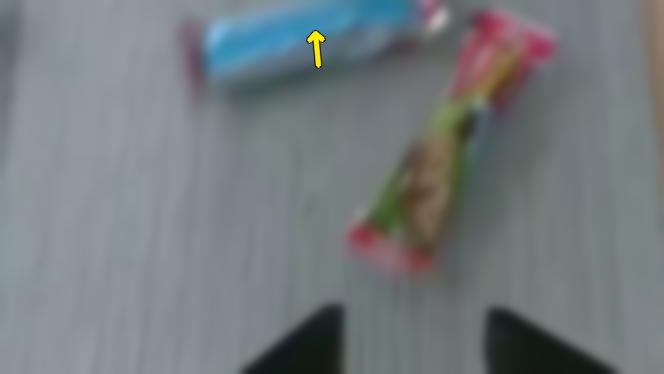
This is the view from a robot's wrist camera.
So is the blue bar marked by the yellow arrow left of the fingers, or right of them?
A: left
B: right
A: left
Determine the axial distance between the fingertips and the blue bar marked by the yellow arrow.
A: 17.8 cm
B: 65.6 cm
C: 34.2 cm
A: 17.8 cm
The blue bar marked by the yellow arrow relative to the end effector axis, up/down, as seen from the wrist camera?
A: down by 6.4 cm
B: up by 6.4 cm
B: up by 6.4 cm
